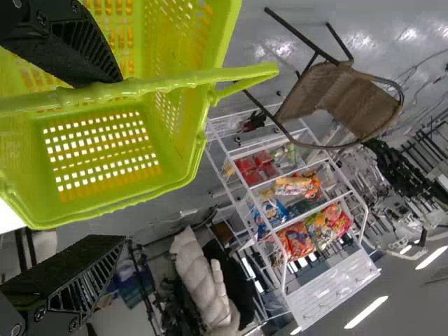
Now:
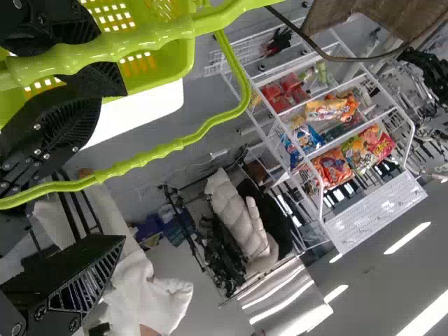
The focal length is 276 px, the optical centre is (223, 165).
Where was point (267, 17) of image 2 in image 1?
[246, 99]
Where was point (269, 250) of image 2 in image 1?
[230, 319]
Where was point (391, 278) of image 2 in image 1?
out of view
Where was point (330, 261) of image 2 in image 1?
[291, 333]
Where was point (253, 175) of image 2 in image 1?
[220, 236]
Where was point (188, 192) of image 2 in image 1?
[152, 248]
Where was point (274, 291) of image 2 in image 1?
out of view
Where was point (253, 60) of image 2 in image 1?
[231, 133]
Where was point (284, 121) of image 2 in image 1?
[255, 193]
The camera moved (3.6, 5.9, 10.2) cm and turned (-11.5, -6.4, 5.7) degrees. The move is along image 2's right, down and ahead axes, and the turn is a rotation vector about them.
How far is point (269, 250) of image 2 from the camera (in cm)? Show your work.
In image 1: (230, 319)
Lens distortion: small
Corrected for the turn = (230, 319) rotated by (11.5, 6.4, -5.7) degrees = (271, 251)
Shift in x = 271 - 269 = 2 px, too small to triangulate
Depth ≈ 324.5 cm
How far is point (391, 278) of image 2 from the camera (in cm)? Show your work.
In image 1: out of view, so can't triangulate
Depth ≈ 441.1 cm
